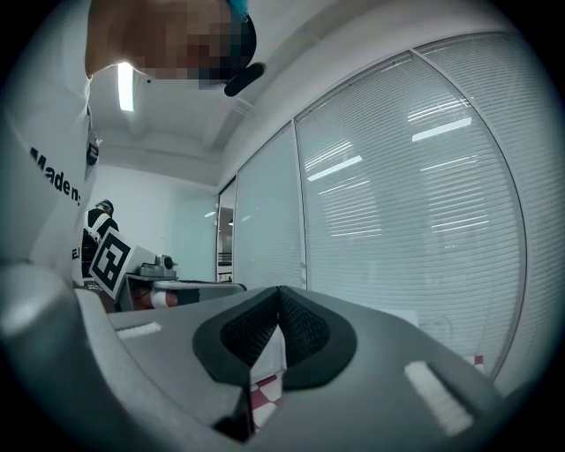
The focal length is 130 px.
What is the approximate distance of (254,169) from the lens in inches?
61.18

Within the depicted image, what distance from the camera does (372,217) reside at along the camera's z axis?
569 mm

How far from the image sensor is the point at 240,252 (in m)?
1.606

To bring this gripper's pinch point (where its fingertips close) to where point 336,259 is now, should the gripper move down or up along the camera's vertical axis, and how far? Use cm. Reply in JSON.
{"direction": "down", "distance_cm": 14.3}

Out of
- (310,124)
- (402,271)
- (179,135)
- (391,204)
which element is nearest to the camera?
(402,271)

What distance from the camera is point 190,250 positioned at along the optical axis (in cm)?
221.8

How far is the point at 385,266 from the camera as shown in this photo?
1.617ft

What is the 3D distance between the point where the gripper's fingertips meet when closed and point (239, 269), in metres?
1.660

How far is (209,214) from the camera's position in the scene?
258.7cm

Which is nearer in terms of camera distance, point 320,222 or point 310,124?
point 320,222

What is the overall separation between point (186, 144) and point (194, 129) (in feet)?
1.319

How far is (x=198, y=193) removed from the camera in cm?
247.5

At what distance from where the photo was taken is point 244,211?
5.346 ft

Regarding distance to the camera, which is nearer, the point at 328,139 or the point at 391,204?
the point at 391,204

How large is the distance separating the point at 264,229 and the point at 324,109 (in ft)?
3.800

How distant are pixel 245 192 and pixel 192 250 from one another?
64.68 inches

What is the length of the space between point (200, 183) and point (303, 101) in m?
2.484

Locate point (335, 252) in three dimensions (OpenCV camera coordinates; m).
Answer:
(0.295, 0.160, 0.692)

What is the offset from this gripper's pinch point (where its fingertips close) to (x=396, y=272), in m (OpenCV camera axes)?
(0.508, 0.161, 0.344)

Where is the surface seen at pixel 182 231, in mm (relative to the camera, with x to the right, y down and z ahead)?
(-1860, 165, 2172)

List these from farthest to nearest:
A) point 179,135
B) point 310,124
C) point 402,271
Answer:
point 179,135, point 310,124, point 402,271

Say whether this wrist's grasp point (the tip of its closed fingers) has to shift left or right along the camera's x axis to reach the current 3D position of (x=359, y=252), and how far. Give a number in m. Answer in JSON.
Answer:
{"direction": "right", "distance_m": 0.393}

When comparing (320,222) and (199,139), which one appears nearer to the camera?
(320,222)

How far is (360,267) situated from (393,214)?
293 millimetres

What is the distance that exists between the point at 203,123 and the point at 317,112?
99.98 inches

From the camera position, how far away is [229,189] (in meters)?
2.443

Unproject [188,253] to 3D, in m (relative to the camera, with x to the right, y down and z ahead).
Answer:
(-1.744, 0.581, 2.183)
